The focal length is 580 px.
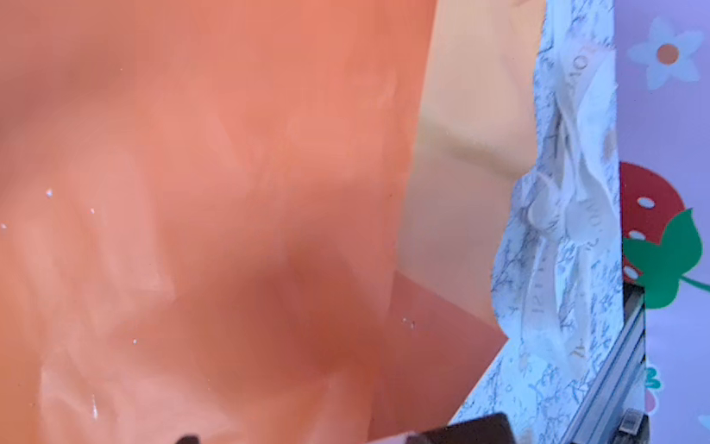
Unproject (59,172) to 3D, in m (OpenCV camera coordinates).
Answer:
(-0.081, -0.013, 0.152)

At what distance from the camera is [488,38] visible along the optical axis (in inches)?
13.13

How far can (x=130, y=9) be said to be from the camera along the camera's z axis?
0.157 m

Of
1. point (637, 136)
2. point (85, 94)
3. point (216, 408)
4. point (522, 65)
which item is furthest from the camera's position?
point (637, 136)

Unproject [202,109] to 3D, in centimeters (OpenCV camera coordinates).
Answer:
(-5.0, -3.5, 18.1)

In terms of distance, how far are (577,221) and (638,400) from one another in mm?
290

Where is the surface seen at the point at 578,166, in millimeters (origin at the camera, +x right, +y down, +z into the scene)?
(164, -42, 448)

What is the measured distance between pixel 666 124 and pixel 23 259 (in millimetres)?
588

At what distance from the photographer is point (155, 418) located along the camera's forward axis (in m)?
0.192

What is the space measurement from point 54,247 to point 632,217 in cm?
61.0

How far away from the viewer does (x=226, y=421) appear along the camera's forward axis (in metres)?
0.216

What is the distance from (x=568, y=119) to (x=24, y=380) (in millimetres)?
378

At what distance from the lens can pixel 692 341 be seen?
65.8 cm

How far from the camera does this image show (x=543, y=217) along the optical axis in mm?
412

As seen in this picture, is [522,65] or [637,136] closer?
[522,65]

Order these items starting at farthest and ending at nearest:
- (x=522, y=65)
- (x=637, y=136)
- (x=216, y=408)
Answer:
1. (x=637, y=136)
2. (x=522, y=65)
3. (x=216, y=408)

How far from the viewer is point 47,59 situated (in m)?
0.143

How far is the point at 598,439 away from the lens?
57.1 centimetres

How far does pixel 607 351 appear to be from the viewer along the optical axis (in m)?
0.584

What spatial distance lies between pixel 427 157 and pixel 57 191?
0.187 m

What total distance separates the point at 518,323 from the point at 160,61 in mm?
315

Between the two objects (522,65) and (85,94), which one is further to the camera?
(522,65)
